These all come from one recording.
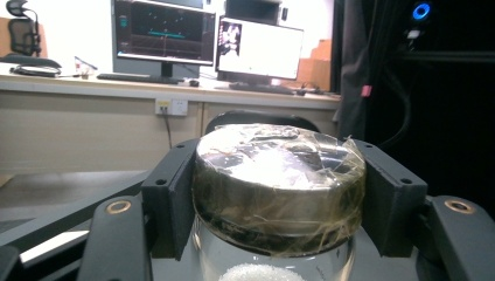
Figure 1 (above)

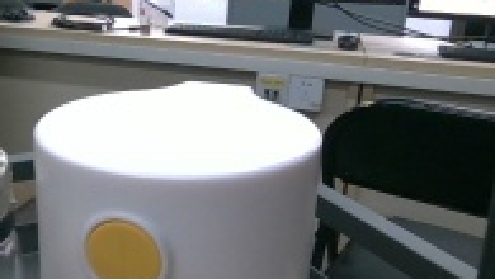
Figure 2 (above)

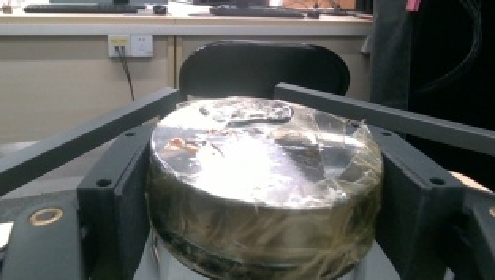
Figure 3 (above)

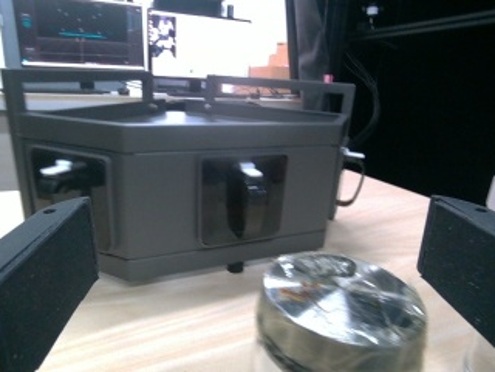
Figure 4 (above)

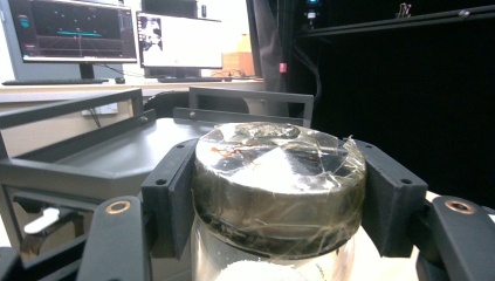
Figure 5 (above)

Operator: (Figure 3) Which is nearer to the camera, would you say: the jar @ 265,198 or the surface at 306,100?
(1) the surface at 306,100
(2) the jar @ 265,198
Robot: 2
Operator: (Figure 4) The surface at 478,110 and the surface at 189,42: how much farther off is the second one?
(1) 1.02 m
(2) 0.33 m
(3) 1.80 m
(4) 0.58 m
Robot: 4
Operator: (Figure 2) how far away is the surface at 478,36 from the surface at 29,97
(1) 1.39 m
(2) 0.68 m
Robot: 1
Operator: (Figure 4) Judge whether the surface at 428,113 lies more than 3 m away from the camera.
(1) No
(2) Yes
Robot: 1
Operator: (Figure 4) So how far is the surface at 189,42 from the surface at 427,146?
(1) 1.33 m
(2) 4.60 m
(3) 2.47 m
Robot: 1
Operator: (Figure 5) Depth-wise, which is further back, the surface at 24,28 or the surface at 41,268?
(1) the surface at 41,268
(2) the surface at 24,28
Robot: 2
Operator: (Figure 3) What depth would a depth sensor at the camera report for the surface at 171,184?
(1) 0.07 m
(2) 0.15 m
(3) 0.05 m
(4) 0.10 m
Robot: 1
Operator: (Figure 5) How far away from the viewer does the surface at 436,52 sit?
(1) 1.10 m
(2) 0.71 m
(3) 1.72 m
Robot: 1
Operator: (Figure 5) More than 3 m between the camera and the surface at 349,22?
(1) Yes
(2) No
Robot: 2
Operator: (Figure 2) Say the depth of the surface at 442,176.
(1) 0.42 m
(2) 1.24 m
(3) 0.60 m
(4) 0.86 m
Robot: 4
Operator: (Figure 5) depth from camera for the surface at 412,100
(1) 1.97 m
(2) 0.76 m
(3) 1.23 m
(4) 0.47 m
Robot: 3
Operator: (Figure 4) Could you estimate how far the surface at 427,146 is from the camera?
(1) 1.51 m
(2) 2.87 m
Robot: 1
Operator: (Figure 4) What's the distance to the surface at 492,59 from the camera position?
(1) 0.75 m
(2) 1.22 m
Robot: 2
